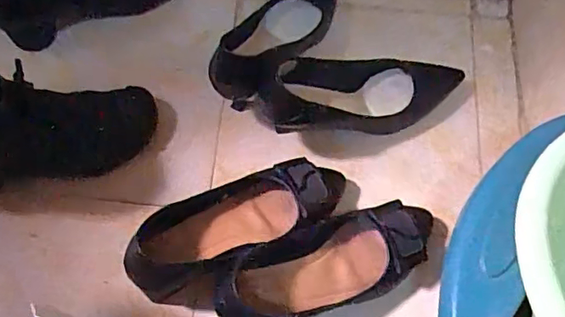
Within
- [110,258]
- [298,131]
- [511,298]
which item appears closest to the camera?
[511,298]

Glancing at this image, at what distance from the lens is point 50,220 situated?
1.840 ft

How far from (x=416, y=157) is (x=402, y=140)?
0.026 metres

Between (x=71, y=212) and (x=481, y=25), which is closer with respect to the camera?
(x=71, y=212)

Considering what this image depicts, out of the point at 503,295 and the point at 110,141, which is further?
the point at 110,141

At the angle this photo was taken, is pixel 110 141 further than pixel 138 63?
No

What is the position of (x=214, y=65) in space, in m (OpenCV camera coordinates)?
(-0.068, -0.093, 0.542)

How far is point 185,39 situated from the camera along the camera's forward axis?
26.95 inches

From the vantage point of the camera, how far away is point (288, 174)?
56.1 cm

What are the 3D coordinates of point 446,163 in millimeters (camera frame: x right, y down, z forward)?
(182, 6, 622)

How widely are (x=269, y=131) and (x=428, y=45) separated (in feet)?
0.774

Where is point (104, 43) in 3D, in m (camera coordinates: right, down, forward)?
(-0.220, -0.142, 0.661)

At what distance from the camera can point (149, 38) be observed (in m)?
0.679

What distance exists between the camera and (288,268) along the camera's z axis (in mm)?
518

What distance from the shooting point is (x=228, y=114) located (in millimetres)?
633

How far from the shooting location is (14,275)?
54.6 cm

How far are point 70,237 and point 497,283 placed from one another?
1.338ft

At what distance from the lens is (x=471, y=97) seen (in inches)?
25.95

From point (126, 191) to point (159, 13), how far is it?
242mm

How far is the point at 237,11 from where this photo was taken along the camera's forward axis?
0.702m

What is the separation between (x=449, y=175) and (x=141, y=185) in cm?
34.0

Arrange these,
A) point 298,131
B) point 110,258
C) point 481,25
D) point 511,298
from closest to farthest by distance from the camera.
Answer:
1. point 511,298
2. point 110,258
3. point 298,131
4. point 481,25

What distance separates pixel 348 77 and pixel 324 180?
119mm
